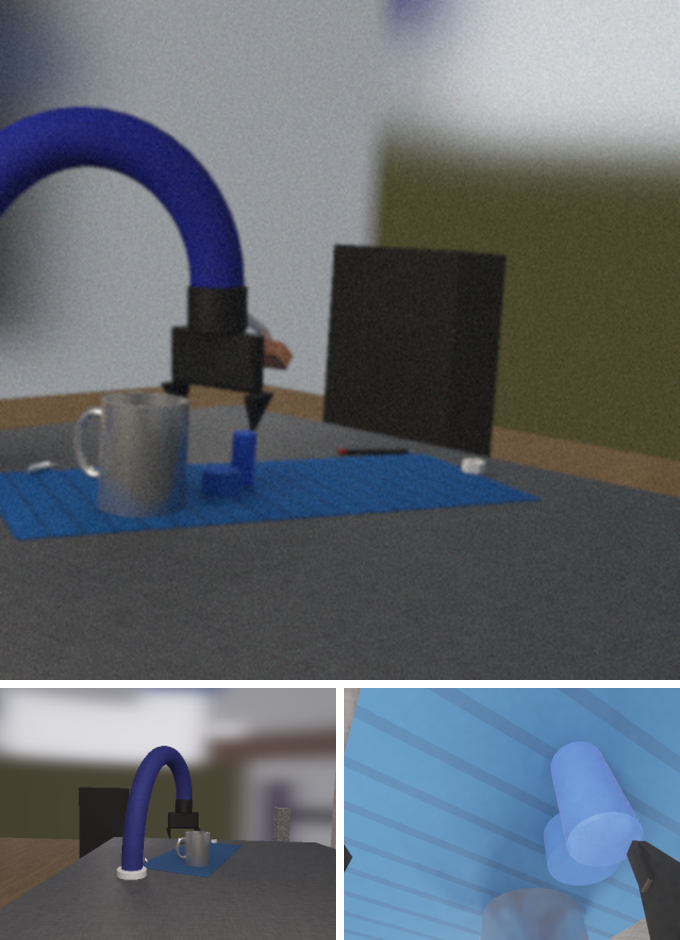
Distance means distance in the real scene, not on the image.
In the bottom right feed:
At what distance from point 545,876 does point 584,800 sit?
11.7 centimetres

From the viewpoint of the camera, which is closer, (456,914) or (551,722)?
(551,722)

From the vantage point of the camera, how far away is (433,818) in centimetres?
17.3

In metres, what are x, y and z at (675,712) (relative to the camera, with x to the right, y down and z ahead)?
(0.078, -0.049, 0.132)

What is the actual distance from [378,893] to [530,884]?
0.403ft

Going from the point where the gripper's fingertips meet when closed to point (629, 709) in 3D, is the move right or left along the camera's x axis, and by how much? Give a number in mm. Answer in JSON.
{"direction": "right", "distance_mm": 64}

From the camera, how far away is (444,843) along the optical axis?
0.612 feet

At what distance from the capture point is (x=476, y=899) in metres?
0.226

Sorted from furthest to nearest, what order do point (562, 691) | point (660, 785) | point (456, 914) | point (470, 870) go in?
point (456, 914) > point (470, 870) > point (660, 785) > point (562, 691)

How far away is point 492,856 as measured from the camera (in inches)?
7.65

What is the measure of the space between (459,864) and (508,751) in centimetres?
9.7

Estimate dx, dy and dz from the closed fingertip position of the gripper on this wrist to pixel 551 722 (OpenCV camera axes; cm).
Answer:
(2.8, -5.7, 3.6)

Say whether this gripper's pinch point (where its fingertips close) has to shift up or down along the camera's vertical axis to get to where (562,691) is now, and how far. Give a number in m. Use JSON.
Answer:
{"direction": "up", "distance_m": 0.068}

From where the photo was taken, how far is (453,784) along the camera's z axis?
157 millimetres

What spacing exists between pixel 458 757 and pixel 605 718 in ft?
0.252

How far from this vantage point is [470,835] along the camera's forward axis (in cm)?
18.2

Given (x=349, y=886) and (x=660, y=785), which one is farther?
(x=349, y=886)

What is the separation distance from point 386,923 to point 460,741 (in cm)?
19.6

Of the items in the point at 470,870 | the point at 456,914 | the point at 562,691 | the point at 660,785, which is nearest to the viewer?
the point at 562,691

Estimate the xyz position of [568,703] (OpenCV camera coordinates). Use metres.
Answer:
(0.027, -0.052, 0.129)

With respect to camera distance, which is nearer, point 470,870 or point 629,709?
point 629,709

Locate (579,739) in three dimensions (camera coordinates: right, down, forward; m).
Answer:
(0.035, -0.038, 0.140)

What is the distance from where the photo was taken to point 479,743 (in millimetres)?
142

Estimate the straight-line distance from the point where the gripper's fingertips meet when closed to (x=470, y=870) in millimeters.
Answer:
112

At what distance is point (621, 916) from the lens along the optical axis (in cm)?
24.1

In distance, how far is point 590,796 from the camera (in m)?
0.103

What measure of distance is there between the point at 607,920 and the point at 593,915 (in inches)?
0.63
